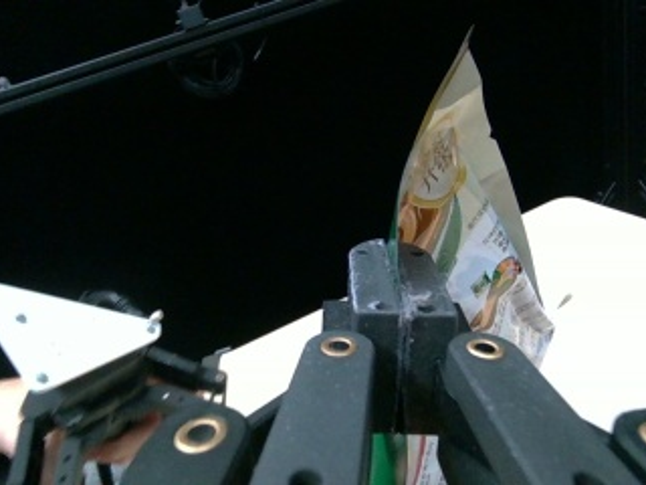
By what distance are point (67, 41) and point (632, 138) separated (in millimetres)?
1366

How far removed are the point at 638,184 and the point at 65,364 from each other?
4.783 ft

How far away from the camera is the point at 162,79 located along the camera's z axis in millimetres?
849

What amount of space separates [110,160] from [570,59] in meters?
1.131

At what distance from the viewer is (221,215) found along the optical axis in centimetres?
97.3

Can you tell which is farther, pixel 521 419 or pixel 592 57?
pixel 592 57

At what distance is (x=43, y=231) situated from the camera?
2.910 ft

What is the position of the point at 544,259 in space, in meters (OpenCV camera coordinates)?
(0.246, 0.019, 0.477)

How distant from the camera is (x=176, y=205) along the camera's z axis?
93.9cm

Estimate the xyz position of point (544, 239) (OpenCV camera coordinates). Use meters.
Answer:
(0.263, -0.004, 0.510)

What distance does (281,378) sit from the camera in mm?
446

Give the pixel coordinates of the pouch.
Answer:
(461, 233)

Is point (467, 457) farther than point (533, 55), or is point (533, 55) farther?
point (533, 55)

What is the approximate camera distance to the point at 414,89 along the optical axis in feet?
3.315

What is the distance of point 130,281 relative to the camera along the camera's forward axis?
37.96 inches

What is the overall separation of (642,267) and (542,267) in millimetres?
92

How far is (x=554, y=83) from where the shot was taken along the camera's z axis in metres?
1.119

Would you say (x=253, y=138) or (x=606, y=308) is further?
(x=253, y=138)
